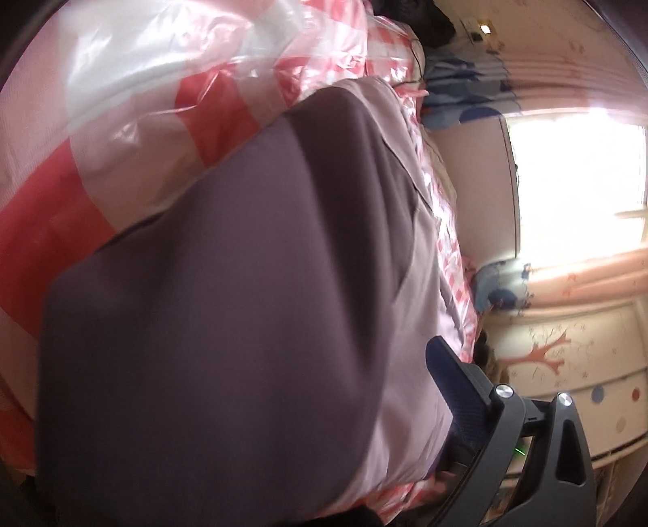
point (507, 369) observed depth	1.36 m
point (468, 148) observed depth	0.93 m
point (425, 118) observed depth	0.85 m
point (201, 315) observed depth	0.07 m
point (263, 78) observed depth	0.13 m
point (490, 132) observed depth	0.83 m
